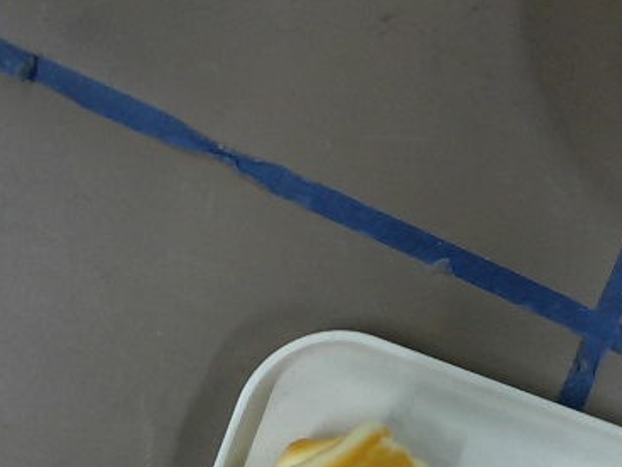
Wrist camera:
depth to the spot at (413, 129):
26.8 cm.
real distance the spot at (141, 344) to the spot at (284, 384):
4.9 cm.
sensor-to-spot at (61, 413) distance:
25.5 cm.
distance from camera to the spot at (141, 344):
25.8 cm.
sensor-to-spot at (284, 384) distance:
25.9 cm.
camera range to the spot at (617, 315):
27.4 cm.
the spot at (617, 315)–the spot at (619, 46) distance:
9.4 cm.
